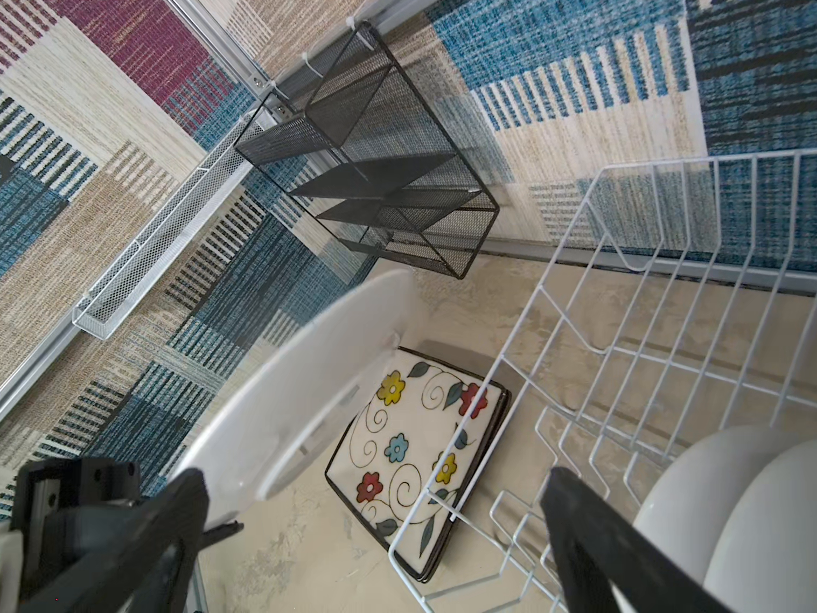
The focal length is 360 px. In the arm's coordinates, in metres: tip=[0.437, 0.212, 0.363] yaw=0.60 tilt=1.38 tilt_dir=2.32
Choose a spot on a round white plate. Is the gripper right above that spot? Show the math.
Round white plate: pixel (291, 409)
Where the gripper would land: below the image
Gap right in the image: about -0.071 m
Gap up in the image: about 0.062 m
Image right, in the arm's axes = (cos(yaw), sin(yaw)) = (cos(0.60), sin(0.60)) = (0.825, 0.565)
Image up, in the arm's axes = (-sin(yaw), cos(yaw)) = (-0.565, 0.825)
Move = gap right * image right + gap up * image up = -0.071 * (0.825, 0.565) + 0.062 * (-0.565, 0.825) = (-0.094, 0.011) m
Goal = tip + move = (0.437, 0.212) + (-0.094, 0.011) = (0.343, 0.223) m
Distance to move = sqrt((-0.094)^2 + 0.011^2) = 0.095 m
Lined up (within 0.02 m)? 0.095 >= 0.02, so no
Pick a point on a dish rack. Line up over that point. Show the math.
Dish rack: pixel (711, 313)
Where the gripper would land: below the image
Gap right in the image: about 0.173 m
Gap up in the image: about 0.234 m
Image right, in the arm's axes = (cos(yaw), sin(yaw)) = (cos(0.60), sin(0.60)) = (0.825, 0.565)
Image up, in the arm's axes = (-sin(yaw), cos(yaw)) = (-0.565, 0.825)
Move = gap right * image right + gap up * image up = 0.173 * (0.825, 0.565) + 0.234 * (-0.565, 0.825) = (0.011, 0.291) m
Goal = tip + move = (0.437, 0.212) + (0.011, 0.291) = (0.448, 0.503) m
Distance to move = sqrt(0.011^2 + 0.291^2) = 0.291 m
Lined up to begin with (within 0.02 m)? 0.291 >= 0.02, so no
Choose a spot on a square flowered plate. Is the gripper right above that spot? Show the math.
Square flowered plate: pixel (395, 441)
Where the gripper would land: below the image
Gap right in the image: about -0.212 m
Gap up in the image: about 0.216 m
Image right, in the arm's axes = (cos(yaw), sin(yaw)) = (cos(0.60), sin(0.60)) = (0.825, 0.565)
Image up, in the arm's axes = (-sin(yaw), cos(yaw)) = (-0.565, 0.825)
Move = gap right * image right + gap up * image up = -0.212 * (0.825, 0.565) + 0.216 * (-0.565, 0.825) = (-0.297, 0.058) m
Goal = tip + move = (0.437, 0.212) + (-0.297, 0.058) = (0.140, 0.270) m
Distance to move = sqrt((-0.297)^2 + 0.058^2) = 0.303 m
Lined up (within 0.02 m)? 0.303 >= 0.02, so no
